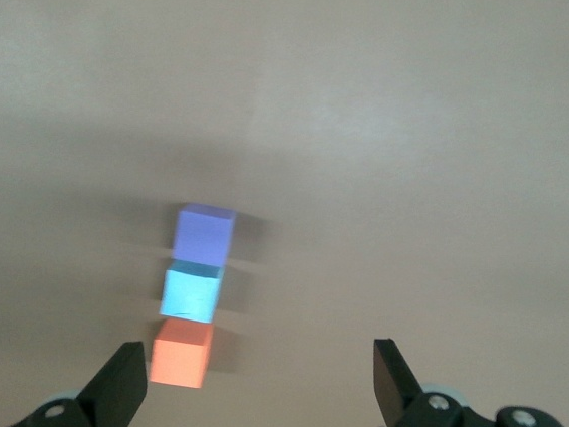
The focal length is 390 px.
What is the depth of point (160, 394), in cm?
56.2
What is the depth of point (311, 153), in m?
0.500
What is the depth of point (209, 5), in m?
0.464
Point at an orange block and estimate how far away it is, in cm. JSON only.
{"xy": [184, 340], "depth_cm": 49.3}
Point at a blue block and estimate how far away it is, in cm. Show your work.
Pixel: (193, 284)
Endpoints: (164, 286), (218, 296)
Size in the image = sqrt((218 - 164)^2 + (296 - 286)^2) = 55 px
Real size ≈ 6.5 cm
Distance = focal length * real size / size in the image = 390 * 6.5 / 55 = 46.1 cm
